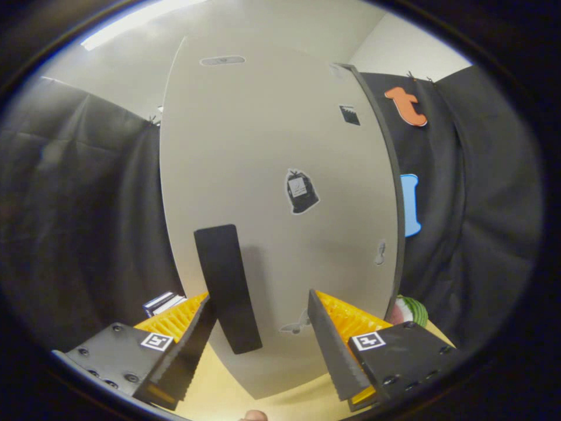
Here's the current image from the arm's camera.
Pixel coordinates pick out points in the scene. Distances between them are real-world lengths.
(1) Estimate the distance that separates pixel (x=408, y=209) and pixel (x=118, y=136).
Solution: 138.3 cm
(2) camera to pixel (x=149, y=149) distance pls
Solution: 76.0 cm
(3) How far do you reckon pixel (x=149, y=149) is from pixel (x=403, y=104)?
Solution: 131.9 cm
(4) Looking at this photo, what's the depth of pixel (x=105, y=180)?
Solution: 52.0 cm
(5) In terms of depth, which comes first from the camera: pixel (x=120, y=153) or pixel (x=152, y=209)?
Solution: pixel (x=120, y=153)
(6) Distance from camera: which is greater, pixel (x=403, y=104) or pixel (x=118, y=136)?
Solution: pixel (x=403, y=104)
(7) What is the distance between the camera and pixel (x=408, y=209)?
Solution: 76.0 cm
